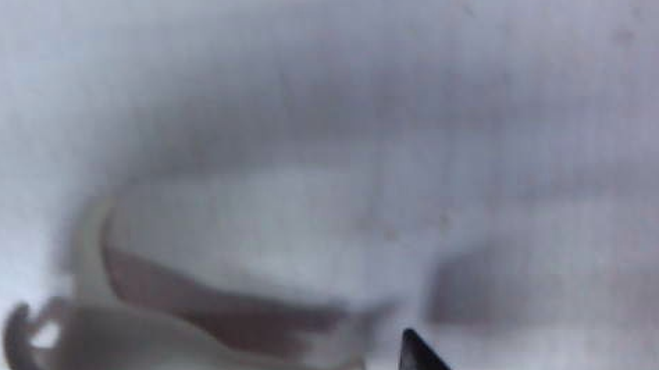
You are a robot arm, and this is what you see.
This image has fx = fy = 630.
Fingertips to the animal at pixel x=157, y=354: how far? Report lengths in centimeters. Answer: Something like 1.2 centimeters.
